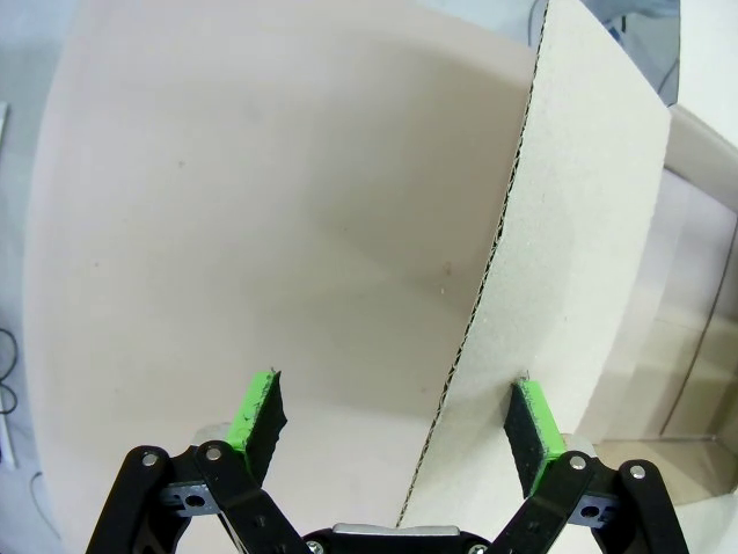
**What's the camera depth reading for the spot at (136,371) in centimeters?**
Around 28.1 centimeters

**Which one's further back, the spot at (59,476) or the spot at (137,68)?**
The spot at (59,476)

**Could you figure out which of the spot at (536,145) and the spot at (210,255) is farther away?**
The spot at (210,255)

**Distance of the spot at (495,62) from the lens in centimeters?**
Around 25.6 centimeters

